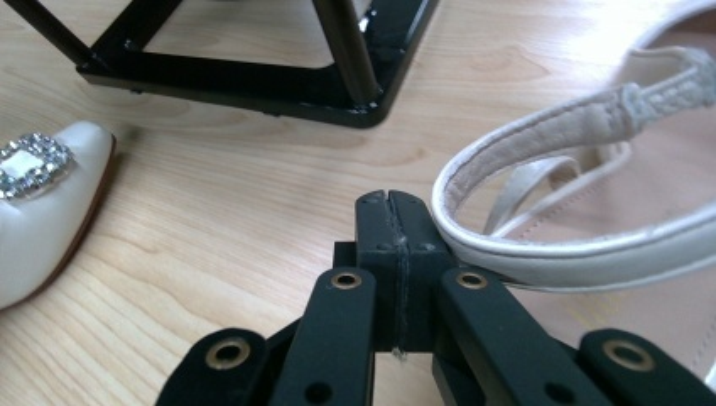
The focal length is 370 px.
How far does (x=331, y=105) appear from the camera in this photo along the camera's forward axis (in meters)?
0.197

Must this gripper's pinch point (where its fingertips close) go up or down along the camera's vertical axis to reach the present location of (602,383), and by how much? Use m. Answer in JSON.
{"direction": "down", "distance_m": 0.018}

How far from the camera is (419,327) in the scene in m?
0.079

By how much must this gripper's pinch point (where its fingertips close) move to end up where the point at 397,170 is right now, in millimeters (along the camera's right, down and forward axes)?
(12, -25, 71)

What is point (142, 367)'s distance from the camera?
0.171 metres

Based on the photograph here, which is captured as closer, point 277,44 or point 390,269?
point 390,269

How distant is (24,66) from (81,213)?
244 mm

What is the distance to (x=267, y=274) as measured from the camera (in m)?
0.175

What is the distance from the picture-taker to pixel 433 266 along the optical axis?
7.8 cm

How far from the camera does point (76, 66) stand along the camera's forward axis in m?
0.290

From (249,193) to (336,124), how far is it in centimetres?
6.2

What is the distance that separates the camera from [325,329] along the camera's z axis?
0.059m

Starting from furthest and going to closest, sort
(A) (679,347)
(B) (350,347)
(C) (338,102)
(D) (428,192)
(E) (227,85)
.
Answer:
(E) (227,85), (C) (338,102), (D) (428,192), (A) (679,347), (B) (350,347)

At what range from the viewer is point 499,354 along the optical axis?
5.3cm

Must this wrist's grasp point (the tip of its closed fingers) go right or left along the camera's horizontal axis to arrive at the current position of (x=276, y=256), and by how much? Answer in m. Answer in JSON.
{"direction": "left", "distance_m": 0.048}

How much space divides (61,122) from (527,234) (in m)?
0.338

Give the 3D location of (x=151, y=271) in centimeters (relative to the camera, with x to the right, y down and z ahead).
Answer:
(-11.0, 3.6, 19.5)

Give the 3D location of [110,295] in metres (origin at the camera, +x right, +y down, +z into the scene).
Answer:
(-0.132, 0.049, 0.195)

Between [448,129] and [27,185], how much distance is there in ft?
0.718

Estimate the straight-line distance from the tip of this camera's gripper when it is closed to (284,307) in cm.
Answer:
7.8

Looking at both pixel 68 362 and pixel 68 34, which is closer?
pixel 68 362

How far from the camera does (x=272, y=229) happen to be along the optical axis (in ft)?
0.613

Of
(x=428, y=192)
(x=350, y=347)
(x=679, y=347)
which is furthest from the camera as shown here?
(x=428, y=192)

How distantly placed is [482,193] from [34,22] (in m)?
0.321

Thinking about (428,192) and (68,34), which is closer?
(428,192)

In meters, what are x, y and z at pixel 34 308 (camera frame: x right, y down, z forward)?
(-0.181, 0.059, 0.205)

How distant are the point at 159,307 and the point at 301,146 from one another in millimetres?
111
